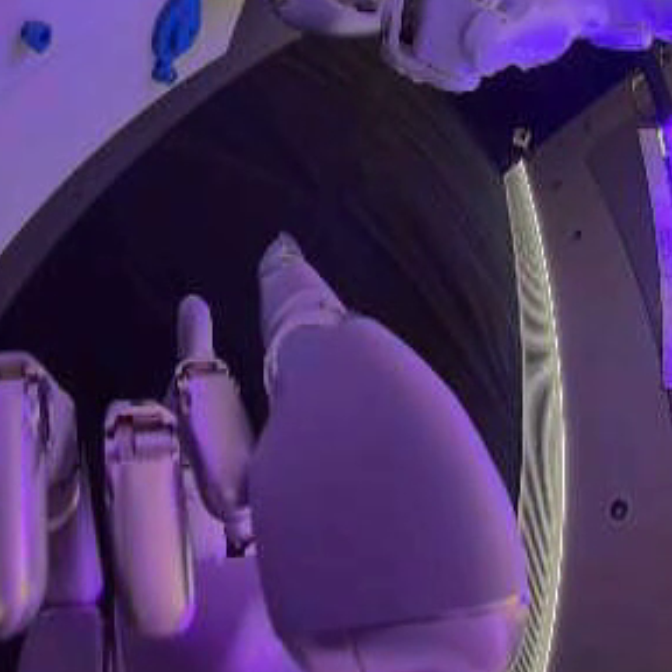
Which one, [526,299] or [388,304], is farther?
[526,299]

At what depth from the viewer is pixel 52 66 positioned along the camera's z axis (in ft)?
0.385

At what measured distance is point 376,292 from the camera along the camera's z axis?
0.949 m

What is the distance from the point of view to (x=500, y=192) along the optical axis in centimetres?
231.3

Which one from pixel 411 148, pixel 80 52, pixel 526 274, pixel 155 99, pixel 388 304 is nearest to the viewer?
pixel 80 52

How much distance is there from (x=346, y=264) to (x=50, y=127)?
777 mm

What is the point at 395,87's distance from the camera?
1.566 metres

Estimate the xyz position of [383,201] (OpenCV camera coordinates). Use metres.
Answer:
(0.179, -0.385, 1.109)

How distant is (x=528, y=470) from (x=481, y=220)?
1120mm

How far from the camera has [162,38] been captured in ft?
0.678

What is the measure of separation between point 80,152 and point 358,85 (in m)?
1.386

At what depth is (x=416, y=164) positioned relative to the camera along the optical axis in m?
1.394

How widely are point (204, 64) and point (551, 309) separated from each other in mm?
2044

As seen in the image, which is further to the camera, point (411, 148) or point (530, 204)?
point (530, 204)

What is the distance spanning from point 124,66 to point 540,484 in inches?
71.92

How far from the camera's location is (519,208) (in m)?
2.246

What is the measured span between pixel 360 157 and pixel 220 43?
0.827 metres

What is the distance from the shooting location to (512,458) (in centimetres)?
133.6

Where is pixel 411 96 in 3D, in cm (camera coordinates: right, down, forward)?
(48.5, -112.3, 167.8)

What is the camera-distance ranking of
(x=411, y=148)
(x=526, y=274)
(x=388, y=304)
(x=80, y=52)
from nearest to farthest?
(x=80, y=52) → (x=388, y=304) → (x=411, y=148) → (x=526, y=274)

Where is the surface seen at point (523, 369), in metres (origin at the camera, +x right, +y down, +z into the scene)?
(1.082, 0.133, 1.662)

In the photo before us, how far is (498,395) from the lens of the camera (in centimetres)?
134.3

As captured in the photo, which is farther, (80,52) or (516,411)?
(516,411)
